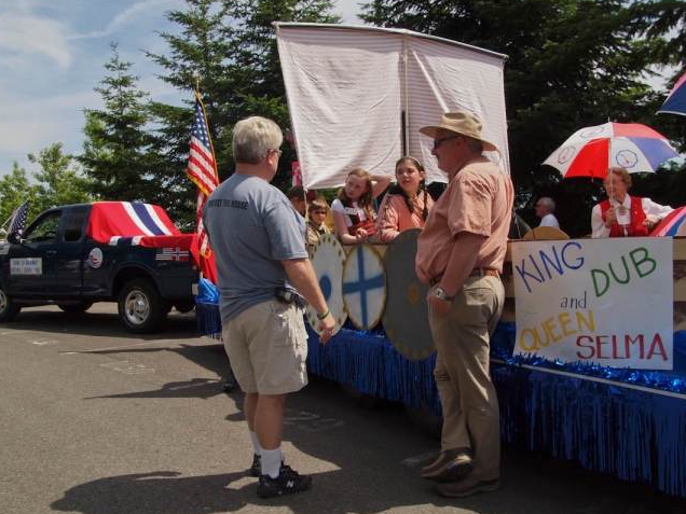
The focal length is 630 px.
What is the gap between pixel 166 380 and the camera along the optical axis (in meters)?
6.10

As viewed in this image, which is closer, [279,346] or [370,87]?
[279,346]

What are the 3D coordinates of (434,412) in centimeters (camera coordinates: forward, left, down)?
(390, -57, 97)

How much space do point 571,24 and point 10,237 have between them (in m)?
10.5

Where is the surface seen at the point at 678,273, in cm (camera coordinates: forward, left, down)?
(293, -159, 8)

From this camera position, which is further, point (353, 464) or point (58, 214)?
point (58, 214)

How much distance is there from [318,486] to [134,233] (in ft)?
23.9

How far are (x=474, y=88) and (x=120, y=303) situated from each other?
605cm

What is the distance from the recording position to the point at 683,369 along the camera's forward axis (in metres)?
2.85

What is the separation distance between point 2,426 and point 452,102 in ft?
15.7

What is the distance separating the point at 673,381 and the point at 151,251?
7.59 m

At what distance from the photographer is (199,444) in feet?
13.8

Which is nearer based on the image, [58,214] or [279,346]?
[279,346]

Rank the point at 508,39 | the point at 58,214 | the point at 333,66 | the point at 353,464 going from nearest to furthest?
the point at 353,464
the point at 333,66
the point at 58,214
the point at 508,39

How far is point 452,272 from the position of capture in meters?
3.04

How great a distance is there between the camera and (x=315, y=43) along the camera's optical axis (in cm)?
539

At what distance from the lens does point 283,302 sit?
3.21 m

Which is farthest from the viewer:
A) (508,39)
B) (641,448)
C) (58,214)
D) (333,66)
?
(508,39)

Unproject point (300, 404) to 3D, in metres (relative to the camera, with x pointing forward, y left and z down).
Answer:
(5.20, 0.35, 1.22)

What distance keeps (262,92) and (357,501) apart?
1684 centimetres

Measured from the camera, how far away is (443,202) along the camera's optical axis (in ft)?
10.4

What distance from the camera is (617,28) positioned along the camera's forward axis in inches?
388

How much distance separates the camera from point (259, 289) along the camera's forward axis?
10.4ft
